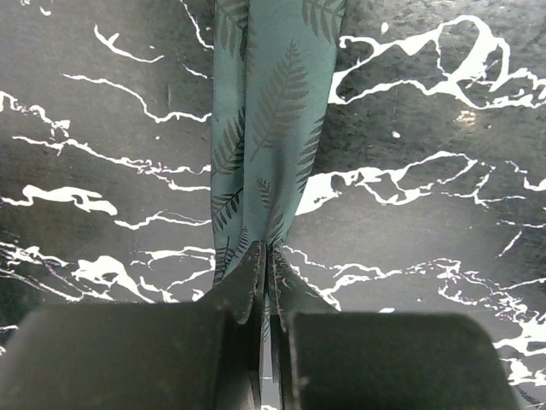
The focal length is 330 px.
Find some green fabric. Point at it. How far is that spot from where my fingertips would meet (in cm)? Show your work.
Where the fingertips would meet: pixel (270, 251), depth ≈ 14.9 cm
Green fabric: pixel (275, 46), depth ≈ 11.6 cm
Ahead = object depth − fingertip depth = 11.6 − 14.9 = -3.3 cm
Right of the fingertips ≈ 0.3 cm
Down from the fingertips ≈ -7.6 cm
Distance = √(ahead² + right² + down²) = √((-3.3)² + 0.3² + (-7.6)²) = 8.3 cm
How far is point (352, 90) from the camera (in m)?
0.126
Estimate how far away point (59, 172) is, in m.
0.168
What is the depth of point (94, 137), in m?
0.153
